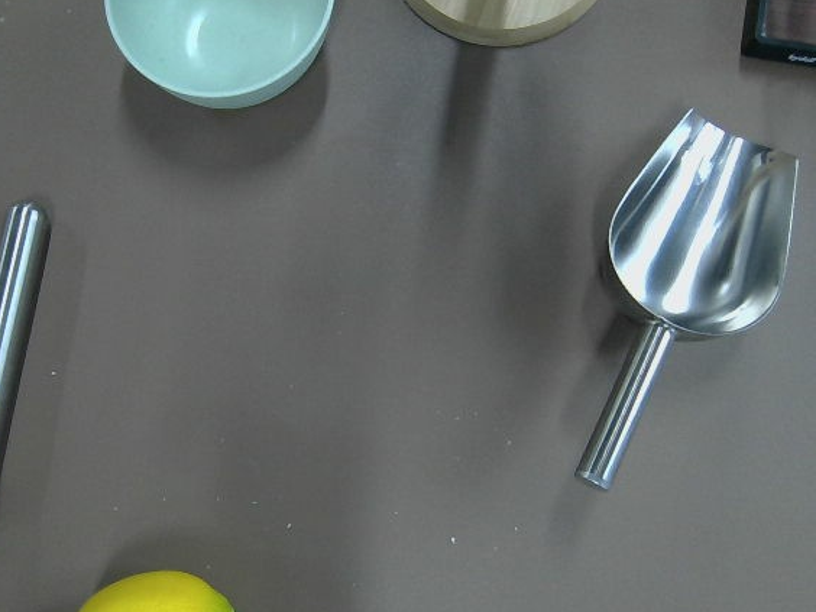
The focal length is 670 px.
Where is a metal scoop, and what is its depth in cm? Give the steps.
Location: (698, 240)
Edge pixels: (622, 296), (764, 315)
Span in pixels = sqrt((764 - 622)^2 + (315 - 296)^2) = 143 px
Actual span: about 7.7 cm
Depth = focal length * actual span / span in pixels = 670 * 7.7 / 143 = 36.1 cm
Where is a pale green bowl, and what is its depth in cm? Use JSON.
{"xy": [216, 48], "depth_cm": 43.3}
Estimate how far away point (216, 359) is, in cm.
41.4
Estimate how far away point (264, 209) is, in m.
0.425
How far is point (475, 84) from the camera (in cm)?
42.8
